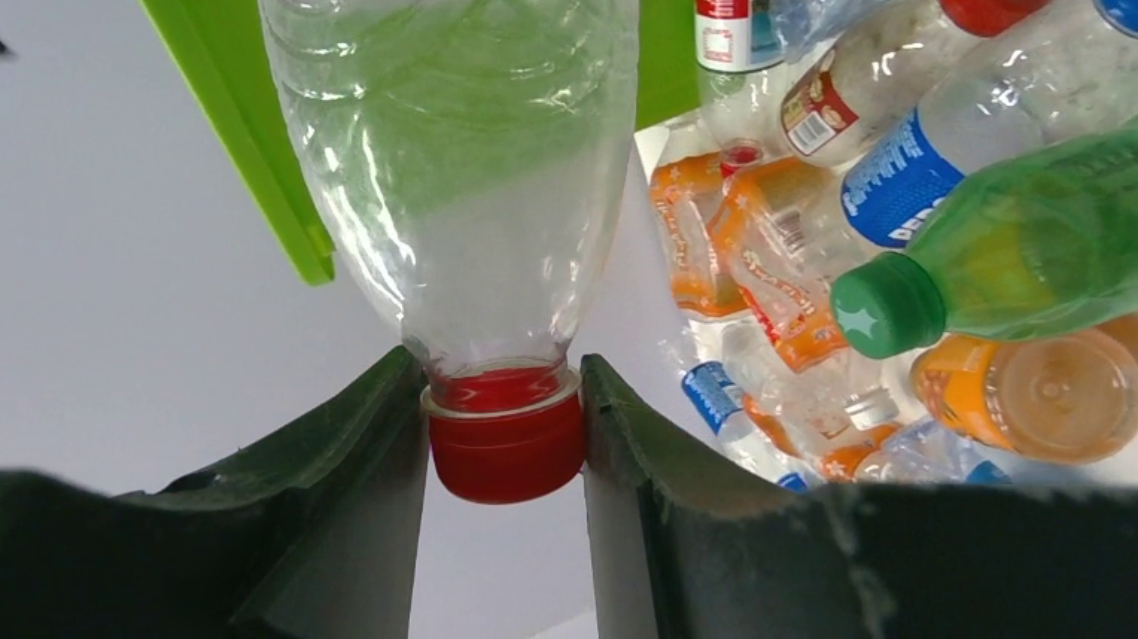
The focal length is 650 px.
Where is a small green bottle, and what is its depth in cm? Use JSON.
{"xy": [1031, 259], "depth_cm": 18.8}
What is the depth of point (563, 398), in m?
0.13
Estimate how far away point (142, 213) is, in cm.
72.0
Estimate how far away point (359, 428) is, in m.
0.10
